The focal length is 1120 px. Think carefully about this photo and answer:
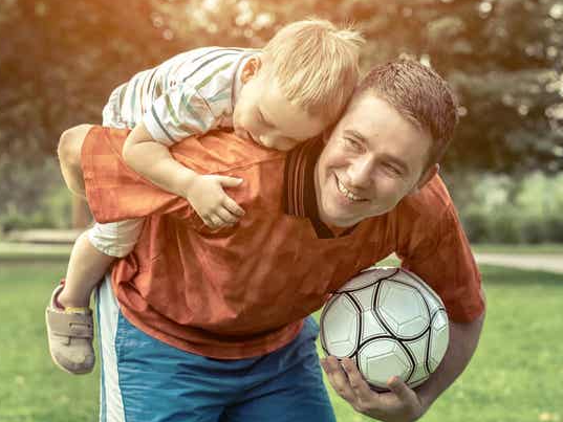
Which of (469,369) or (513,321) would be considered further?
(513,321)

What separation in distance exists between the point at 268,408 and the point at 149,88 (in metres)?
1.10

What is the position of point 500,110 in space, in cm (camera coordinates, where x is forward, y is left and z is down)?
(2271, -443, -203)

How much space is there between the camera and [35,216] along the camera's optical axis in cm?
7082

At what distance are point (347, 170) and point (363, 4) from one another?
19.1 metres

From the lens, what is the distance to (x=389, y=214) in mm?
3270

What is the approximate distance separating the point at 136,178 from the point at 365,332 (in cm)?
85

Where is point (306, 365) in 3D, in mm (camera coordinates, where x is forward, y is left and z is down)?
(3782, -85, 521)

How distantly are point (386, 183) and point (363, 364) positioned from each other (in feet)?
2.47

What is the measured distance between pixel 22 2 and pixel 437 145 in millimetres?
25703

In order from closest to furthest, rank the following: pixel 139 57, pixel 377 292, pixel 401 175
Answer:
pixel 401 175 < pixel 377 292 < pixel 139 57

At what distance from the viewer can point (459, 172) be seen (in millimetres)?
26509

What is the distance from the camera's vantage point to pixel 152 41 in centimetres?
2552

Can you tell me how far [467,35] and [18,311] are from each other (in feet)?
37.2

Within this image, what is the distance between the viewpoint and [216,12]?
2447 cm

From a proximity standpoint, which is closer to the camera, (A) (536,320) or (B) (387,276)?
(B) (387,276)

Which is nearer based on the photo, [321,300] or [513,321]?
[321,300]

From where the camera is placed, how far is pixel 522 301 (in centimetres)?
1785

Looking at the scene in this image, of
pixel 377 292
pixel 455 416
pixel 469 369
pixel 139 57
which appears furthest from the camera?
pixel 139 57

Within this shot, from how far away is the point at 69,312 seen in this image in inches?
152

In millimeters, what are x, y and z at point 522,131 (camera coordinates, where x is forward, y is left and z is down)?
(22644, -4861, -1606)

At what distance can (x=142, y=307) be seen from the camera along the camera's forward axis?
3.48 metres

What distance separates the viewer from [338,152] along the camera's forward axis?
3.01 meters
